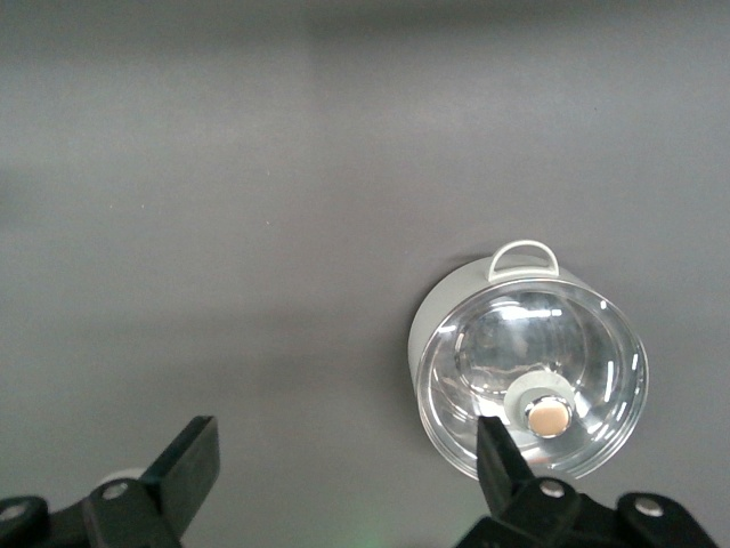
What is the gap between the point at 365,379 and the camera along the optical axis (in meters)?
0.605

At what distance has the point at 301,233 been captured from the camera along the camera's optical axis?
0.564 meters

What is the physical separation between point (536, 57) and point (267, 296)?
1.438 feet

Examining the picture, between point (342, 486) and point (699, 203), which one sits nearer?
point (699, 203)

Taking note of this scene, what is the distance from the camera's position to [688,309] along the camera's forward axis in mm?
566

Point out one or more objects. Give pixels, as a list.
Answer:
- glass-lidded pot (527, 377)

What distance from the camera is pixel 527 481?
11.2 cm

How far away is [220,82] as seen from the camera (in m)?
0.527

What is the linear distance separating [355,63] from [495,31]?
0.542 ft

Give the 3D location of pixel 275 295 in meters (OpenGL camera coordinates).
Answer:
(-0.122, -0.026, -0.583)

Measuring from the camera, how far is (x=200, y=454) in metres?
0.137

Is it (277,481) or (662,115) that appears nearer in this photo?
(662,115)

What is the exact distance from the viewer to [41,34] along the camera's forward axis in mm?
524

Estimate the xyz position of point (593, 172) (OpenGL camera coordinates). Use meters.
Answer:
(0.274, 0.125, -0.533)

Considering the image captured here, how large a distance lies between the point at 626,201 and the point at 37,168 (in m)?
0.743

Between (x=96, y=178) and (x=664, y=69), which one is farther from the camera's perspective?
(x=96, y=178)

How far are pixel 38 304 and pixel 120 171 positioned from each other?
0.224 m

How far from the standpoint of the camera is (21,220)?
0.574 metres
